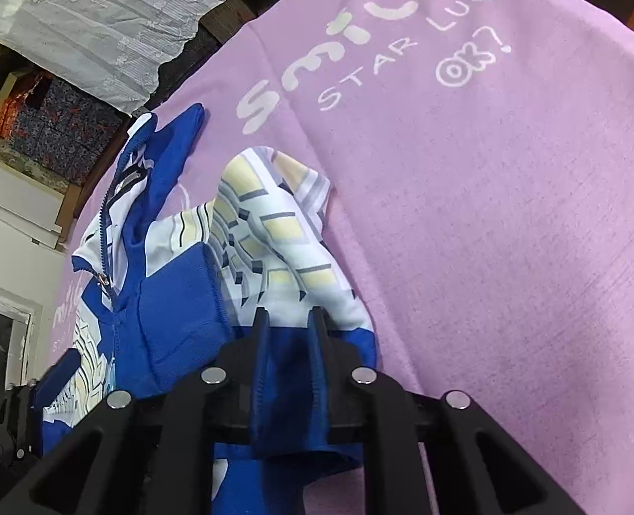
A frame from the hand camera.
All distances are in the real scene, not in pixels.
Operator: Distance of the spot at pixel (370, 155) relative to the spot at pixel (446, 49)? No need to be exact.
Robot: ~3 in.
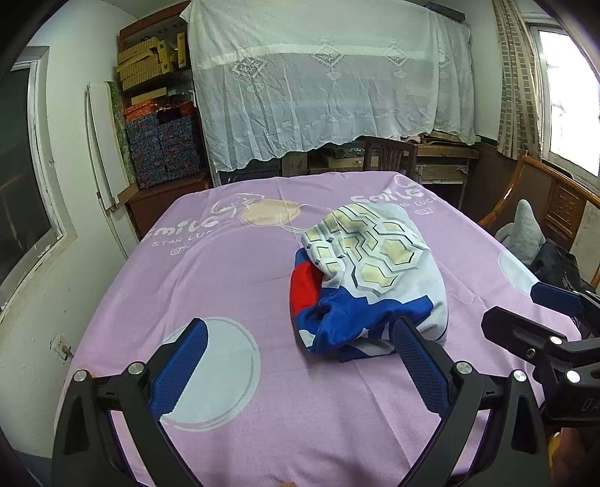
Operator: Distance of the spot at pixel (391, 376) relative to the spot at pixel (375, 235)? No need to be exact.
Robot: ~7 in.
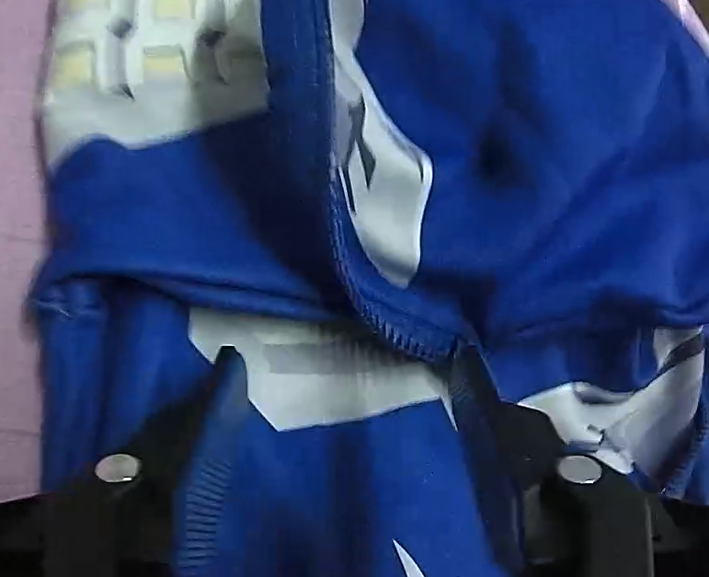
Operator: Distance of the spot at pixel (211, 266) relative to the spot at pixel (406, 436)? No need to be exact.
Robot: ~3 in.
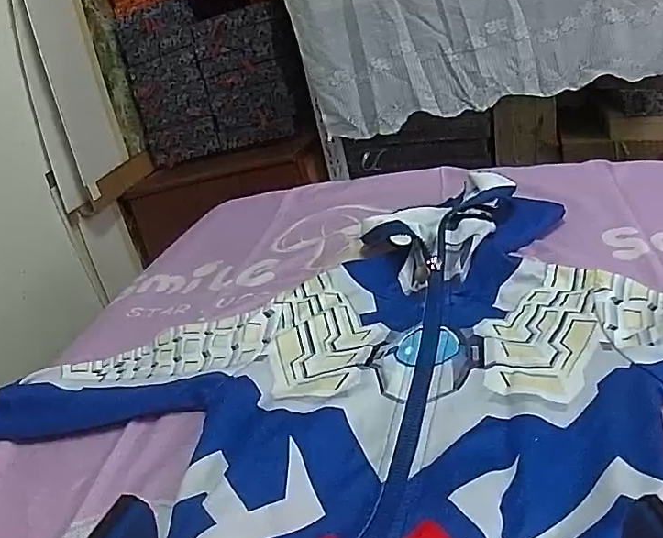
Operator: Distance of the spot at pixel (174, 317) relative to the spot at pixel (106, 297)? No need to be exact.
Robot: ~42 in.
